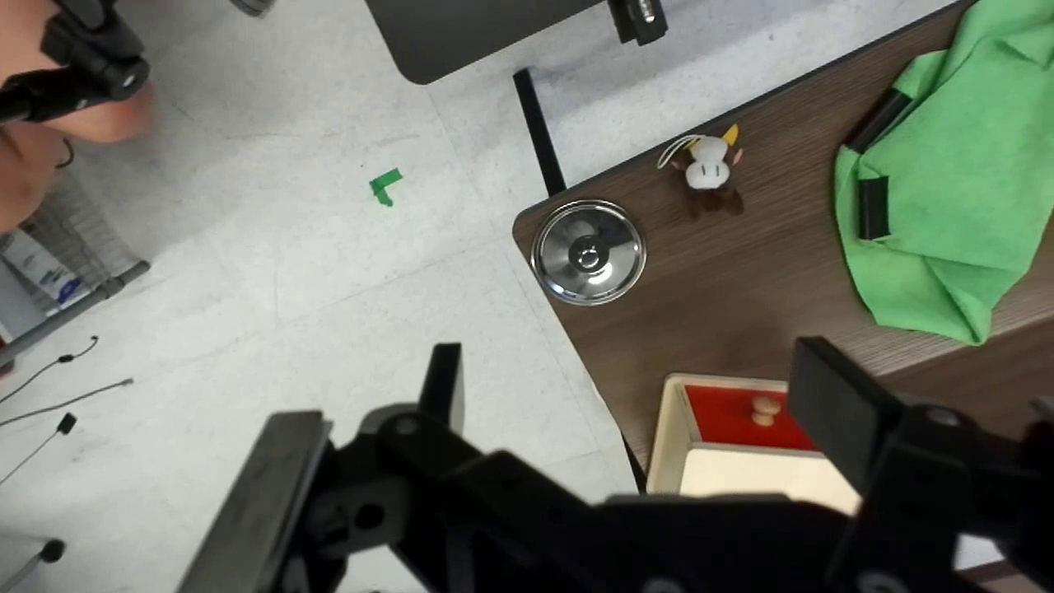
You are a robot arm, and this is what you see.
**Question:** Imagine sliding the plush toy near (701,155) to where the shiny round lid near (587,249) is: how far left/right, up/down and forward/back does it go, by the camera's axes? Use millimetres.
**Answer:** left 78 millimetres, then down 65 millimetres, then forward 74 millimetres

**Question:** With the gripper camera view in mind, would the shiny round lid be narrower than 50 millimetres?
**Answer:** no

